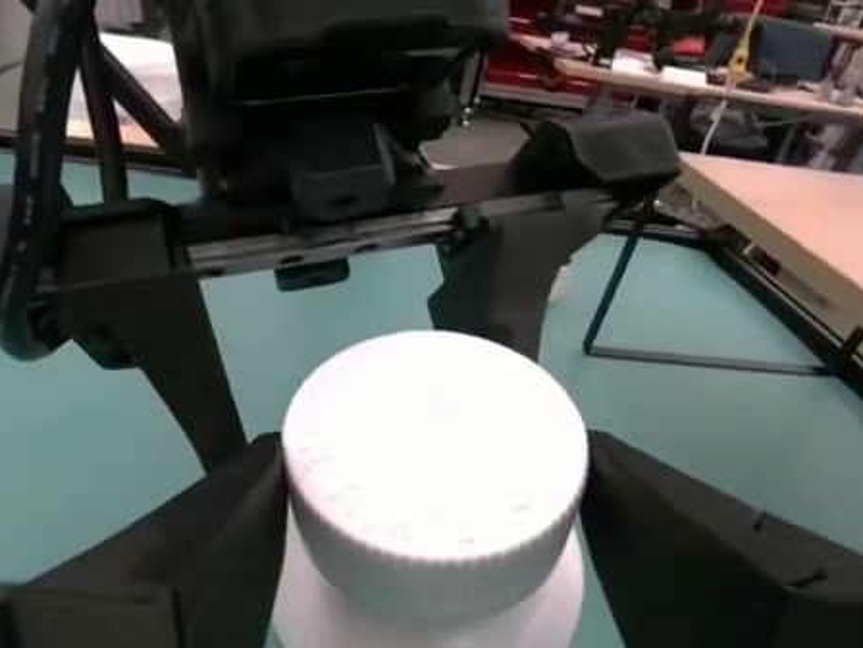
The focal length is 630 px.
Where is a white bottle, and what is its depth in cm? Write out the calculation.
Location: (432, 591)
Opposite edges: (291, 510), (572, 519)
Apparent size = sqrt((572 - 291)^2 + (519 - 510)^2) = 281 px
Actual size ≈ 4.2 cm
Distance = focal length * actual size / apparent size = 630 * 4.2 / 281 = 9.4 cm
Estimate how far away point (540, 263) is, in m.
0.156
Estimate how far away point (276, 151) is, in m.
0.140
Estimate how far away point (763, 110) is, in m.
2.188
